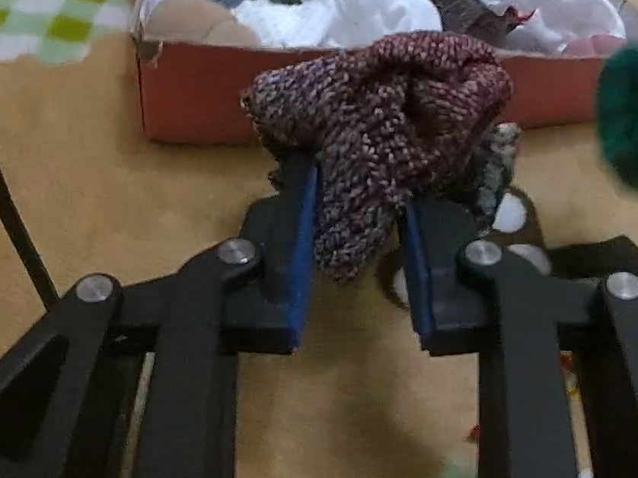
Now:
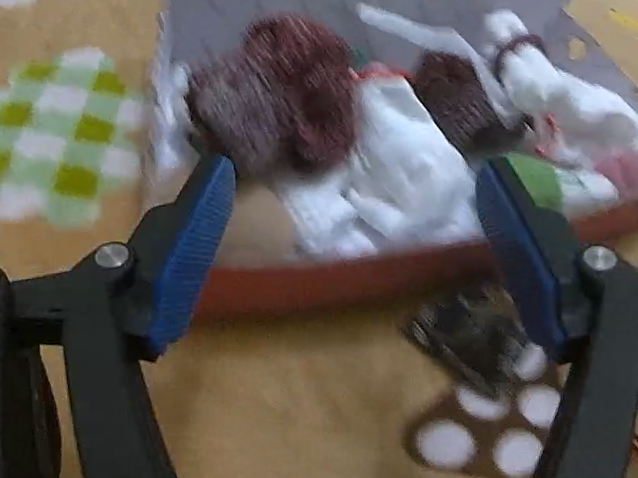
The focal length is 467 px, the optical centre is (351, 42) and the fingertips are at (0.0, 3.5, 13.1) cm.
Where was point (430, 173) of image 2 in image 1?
[406, 17]
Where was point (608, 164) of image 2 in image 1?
[583, 41]
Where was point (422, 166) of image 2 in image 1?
[398, 10]
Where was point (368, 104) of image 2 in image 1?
out of view
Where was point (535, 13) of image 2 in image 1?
out of view
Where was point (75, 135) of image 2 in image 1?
out of view
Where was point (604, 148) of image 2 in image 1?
[581, 31]
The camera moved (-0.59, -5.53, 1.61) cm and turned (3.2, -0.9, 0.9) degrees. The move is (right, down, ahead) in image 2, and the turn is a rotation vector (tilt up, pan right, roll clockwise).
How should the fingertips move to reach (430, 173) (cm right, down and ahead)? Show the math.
Same point in image 1: (406, 17)
Lens distortion: small
With the camera's turn undone = (406, 17) rotated by (-3.2, 0.9, -0.9) degrees = (413, 42)
Parallax in y = 42 − 173 = -131 px
Pixels from centre = 42 − 42 = 0 px
Depth = (focal length × move down − pixels from centre × move ahead) ÷ parallax = (467 × (-5.53) − 0 × 1.61) ÷ (-131) = (-2582.51 − 0) ÷ (-131) = -2582.51 ÷ (-131) = 19.7 cm
Right of the camera ≈ 3.4 cm
Down from the camera ≈ 5.8 cm
Offset = (right, down, depth) − fingertips = (3.4, 5.8, 19.7) − (0.0, 3.5, 13.1) = (3.4, 2.3, 6.6) cm
Is that point where the fingertips would close? no
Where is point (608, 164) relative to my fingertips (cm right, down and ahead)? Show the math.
Same point in image 1: (583, 41)
Lens distortion: too large to triangulate
Estimated depth ≈ 22.1 cm
Right of the camera ≈ 14.0 cm
Down from the camera ≈ 6.7 cm
Offset = (right, down, depth) − fingertips = (14.0, 6.7, 22.1) − (0.0, 3.5, 13.1) = (14.0, 3.2, 9.0) cm
Is that point where the fingertips would close? no
